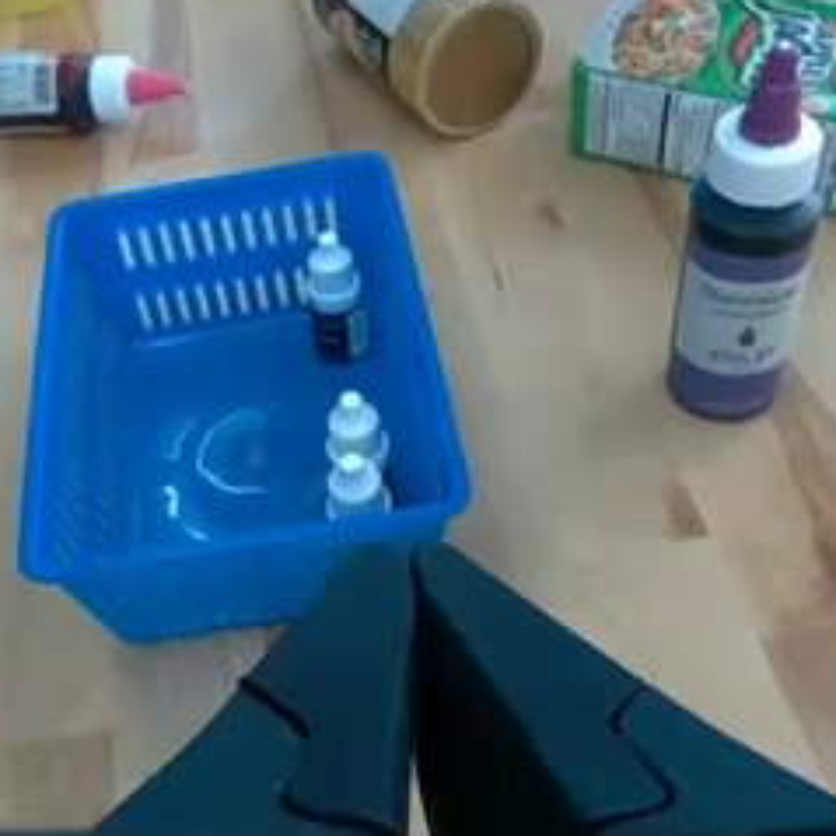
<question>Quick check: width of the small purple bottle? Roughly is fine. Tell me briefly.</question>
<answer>32 millimetres wide.</answer>
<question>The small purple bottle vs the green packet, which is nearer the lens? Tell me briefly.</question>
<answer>Going with the small purple bottle.</answer>
